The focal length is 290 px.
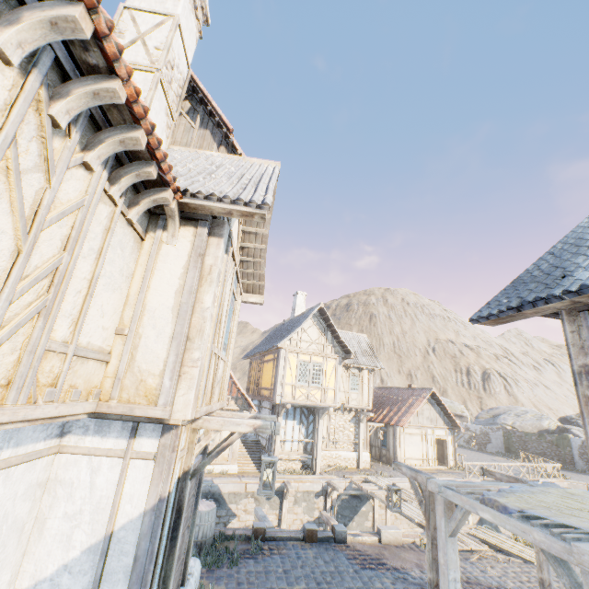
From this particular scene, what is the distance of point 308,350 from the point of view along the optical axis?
18.1 m

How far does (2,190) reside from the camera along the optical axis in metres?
2.14

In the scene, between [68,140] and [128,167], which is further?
[128,167]

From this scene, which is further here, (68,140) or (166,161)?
(166,161)

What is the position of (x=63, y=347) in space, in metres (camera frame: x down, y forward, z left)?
(0.53, 2.95, 2.31)

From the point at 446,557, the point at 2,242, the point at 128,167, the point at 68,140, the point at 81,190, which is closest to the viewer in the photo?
the point at 2,242

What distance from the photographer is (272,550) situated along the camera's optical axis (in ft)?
28.8

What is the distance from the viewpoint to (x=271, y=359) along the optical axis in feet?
61.4

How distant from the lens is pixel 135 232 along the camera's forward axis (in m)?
4.19

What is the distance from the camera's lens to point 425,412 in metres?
24.2

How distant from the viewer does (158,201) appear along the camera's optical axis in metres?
4.04

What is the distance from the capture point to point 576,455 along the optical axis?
1148 inches

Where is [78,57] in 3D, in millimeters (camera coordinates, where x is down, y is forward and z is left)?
(-1988, 2471, 1811)

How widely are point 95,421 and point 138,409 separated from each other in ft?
3.38

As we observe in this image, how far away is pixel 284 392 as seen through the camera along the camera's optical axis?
1695 cm

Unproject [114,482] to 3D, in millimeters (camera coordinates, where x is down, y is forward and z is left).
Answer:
(2520, 3943, 2409)

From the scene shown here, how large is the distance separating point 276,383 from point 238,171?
13.4m

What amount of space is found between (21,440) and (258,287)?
20.3 ft

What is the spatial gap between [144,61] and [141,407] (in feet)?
23.1

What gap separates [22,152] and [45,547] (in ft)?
15.0

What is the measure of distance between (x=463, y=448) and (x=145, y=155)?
1826 inches

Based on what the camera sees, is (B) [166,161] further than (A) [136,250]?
No

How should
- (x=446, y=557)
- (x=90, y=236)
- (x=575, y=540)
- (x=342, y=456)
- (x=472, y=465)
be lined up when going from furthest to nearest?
(x=472, y=465)
(x=342, y=456)
(x=446, y=557)
(x=575, y=540)
(x=90, y=236)
